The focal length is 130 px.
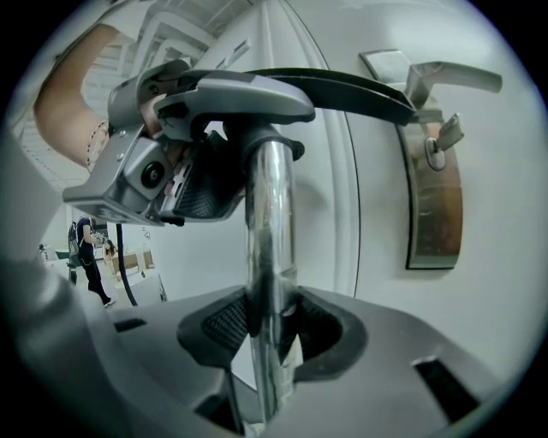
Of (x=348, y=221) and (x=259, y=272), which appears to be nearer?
(x=259, y=272)

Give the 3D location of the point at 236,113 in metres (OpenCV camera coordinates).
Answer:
(-0.024, -0.069, 0.068)

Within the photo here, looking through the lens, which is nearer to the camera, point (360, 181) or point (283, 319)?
point (283, 319)

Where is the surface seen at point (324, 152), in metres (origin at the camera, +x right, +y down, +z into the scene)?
(0.063, -0.085, 0.148)

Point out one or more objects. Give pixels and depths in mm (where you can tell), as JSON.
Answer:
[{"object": "chrome vacuum wand", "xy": [269, 223], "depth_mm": 75}, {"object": "brown plate", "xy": [435, 188]}]

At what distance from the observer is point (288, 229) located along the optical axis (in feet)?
0.255

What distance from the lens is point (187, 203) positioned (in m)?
0.090

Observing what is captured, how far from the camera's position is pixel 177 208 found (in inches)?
3.36

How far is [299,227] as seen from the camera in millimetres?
161

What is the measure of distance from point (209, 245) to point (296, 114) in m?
0.343

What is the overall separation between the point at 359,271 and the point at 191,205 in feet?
0.644

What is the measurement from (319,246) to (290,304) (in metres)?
0.094

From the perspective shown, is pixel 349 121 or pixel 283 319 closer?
pixel 283 319

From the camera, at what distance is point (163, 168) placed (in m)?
0.072

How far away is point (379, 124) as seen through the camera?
0.367 ft

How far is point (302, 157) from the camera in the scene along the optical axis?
156 millimetres

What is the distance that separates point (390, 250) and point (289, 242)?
135 millimetres

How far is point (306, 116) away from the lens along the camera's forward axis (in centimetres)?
7.2
